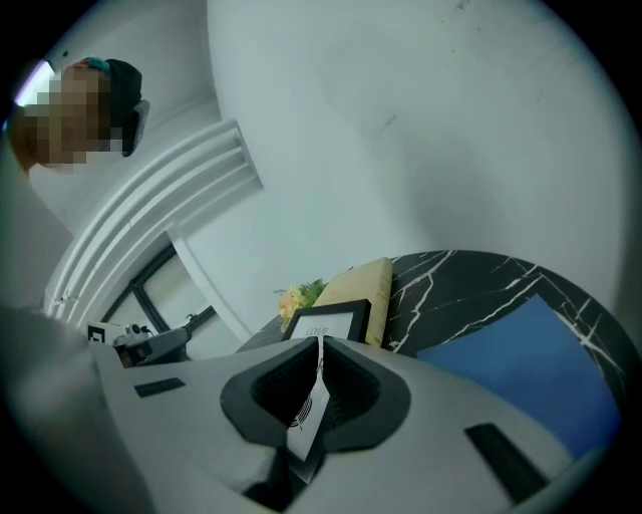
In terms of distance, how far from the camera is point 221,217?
1271mm

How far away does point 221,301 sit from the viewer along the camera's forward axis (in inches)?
48.83

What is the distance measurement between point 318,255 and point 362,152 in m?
0.925

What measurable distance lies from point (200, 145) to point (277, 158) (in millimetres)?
765

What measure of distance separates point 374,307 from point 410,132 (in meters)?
0.347

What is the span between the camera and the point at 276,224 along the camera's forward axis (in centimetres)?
143.0

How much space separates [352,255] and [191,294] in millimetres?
1799

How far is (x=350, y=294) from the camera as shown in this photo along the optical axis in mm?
282

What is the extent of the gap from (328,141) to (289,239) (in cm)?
111.6

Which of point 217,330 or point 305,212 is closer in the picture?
point 305,212

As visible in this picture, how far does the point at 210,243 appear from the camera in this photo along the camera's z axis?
1.231 meters

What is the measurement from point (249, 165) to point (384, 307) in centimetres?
174.5

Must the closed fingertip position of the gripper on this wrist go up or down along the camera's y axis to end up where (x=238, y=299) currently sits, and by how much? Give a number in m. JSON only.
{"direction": "down", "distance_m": 0.318}

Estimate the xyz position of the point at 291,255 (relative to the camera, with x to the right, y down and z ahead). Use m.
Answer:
(-0.303, -0.047, 1.466)

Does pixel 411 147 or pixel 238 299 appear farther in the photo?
pixel 238 299

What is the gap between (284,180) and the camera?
2.853 feet

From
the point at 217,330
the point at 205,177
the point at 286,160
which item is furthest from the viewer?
the point at 217,330

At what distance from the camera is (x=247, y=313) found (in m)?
1.325

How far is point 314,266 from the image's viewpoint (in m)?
1.503

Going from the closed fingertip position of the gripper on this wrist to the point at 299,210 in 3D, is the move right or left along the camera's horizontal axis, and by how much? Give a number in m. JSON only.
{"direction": "left", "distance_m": 0.145}

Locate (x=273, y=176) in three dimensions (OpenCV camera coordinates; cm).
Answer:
(-35.3, -60.7, 98.5)

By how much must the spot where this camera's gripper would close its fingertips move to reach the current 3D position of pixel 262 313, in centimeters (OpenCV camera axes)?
(-57.5, 46.5, 126.6)

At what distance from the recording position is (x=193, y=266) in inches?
45.68

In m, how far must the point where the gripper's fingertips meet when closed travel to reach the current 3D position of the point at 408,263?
0.298

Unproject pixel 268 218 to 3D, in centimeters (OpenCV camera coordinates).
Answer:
(-52.8, -41.1, 141.0)

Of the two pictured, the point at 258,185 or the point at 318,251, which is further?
the point at 258,185

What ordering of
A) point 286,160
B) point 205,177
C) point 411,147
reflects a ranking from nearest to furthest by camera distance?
point 411,147, point 286,160, point 205,177
